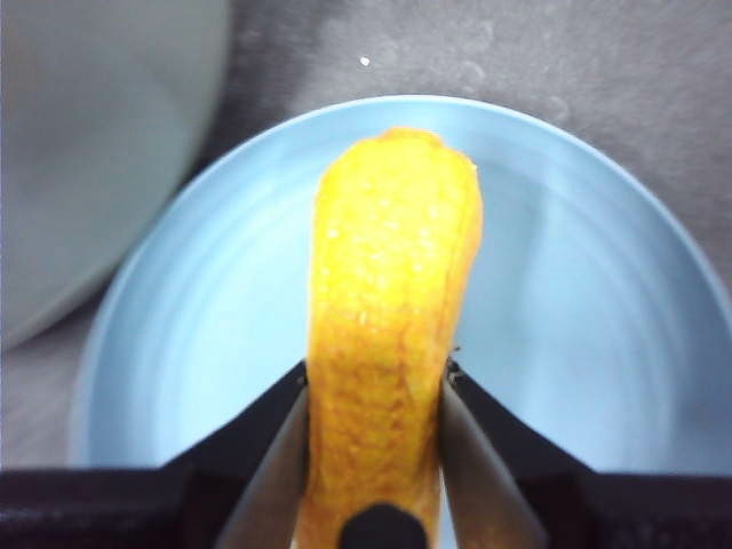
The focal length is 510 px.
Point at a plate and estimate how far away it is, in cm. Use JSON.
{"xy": [595, 332], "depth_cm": 16.6}
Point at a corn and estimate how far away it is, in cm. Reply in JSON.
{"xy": [389, 332], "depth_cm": 10.2}
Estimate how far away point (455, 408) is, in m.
0.106
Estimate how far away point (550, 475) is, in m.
0.080
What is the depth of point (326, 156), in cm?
18.8
